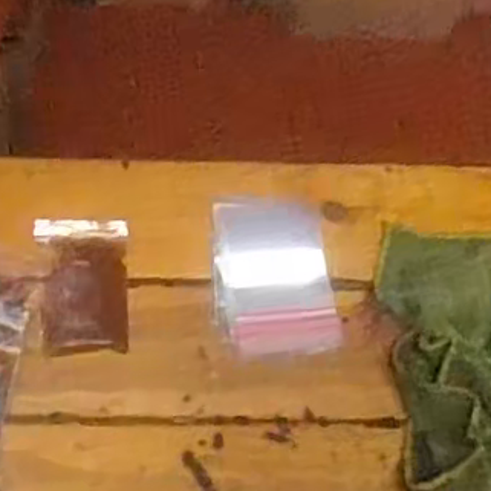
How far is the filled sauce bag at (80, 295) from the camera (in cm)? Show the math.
Endpoints: (79, 219), (79, 353)
Physical size ≈ 9.3 cm
Size in the image = 353 - 219 = 134 px
Focal length ≈ 880 px
Distance = focal length * physical size / size in the image = 880 * 9.3 / 134 = 61.1 cm
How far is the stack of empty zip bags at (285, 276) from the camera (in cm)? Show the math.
Endpoints: (271, 197), (271, 355)
Physical size ≈ 11.2 cm
Size in the image = 355 - 197 = 158 px
Distance = focal length * physical size / size in the image = 880 * 11.2 / 158 = 62.4 cm
